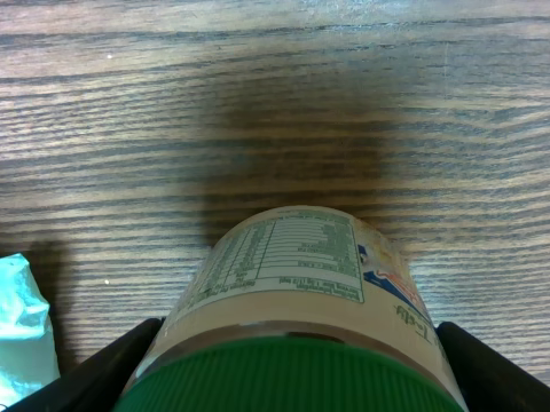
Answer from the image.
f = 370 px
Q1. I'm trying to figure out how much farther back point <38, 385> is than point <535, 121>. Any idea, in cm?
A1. Point <38, 385> is farther from the camera than point <535, 121> by 2.8 cm.

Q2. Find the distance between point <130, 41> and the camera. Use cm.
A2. The depth of point <130, 41> is 10.3 cm.

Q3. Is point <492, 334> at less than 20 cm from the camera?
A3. Yes

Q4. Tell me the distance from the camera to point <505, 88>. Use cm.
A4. Point <505, 88> has a depth from the camera of 9.4 cm.

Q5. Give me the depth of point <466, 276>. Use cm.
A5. As far as I can tell, point <466, 276> is 11.3 cm from the camera.

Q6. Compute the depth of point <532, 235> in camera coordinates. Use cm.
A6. From the lens, point <532, 235> is about 10.6 cm away.

